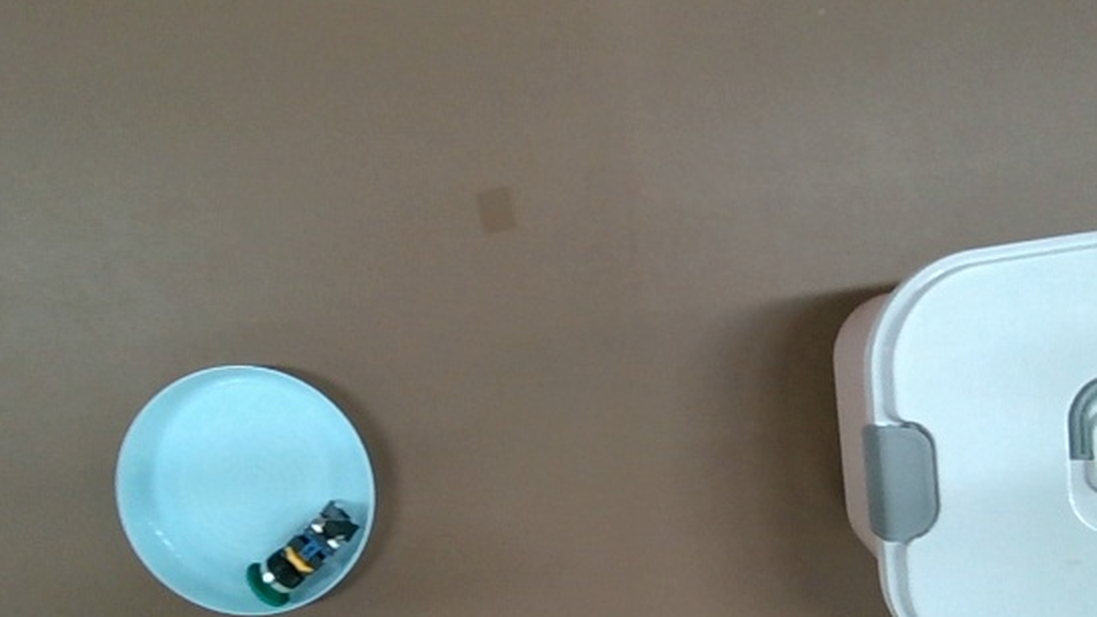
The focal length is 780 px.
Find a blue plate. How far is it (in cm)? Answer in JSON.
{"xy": [236, 453], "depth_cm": 57.3}
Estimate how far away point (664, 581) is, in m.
0.59
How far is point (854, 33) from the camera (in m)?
0.54
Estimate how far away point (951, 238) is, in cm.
55.9
